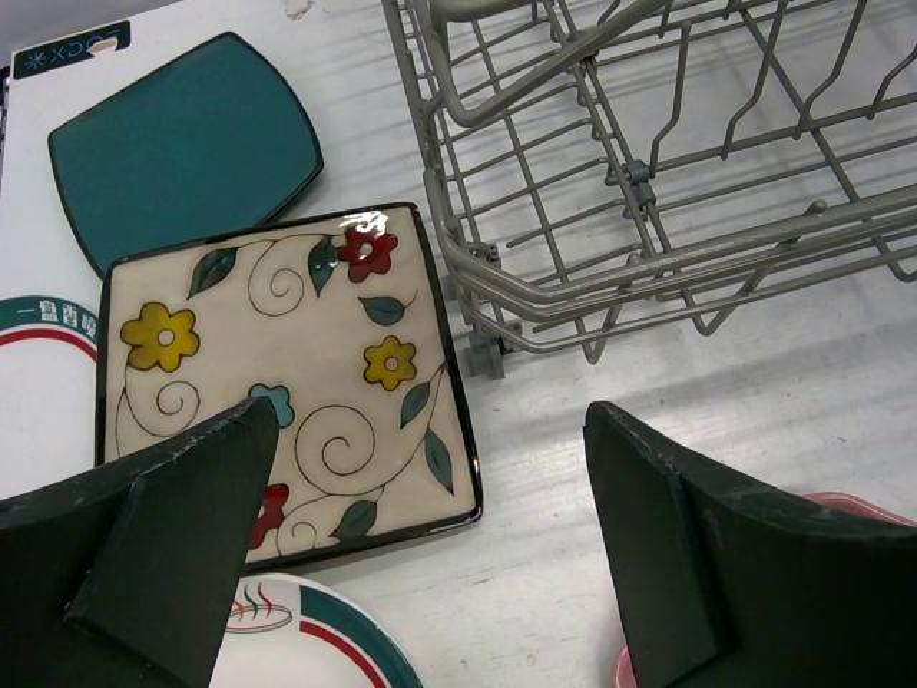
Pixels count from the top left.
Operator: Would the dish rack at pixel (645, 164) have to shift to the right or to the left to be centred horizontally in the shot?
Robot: Left
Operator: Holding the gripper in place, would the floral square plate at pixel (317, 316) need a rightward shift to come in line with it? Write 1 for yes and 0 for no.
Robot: 1
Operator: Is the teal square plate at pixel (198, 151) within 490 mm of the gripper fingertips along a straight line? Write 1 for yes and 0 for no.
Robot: 1
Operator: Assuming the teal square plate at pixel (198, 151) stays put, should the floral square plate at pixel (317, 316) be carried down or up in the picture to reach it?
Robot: Up
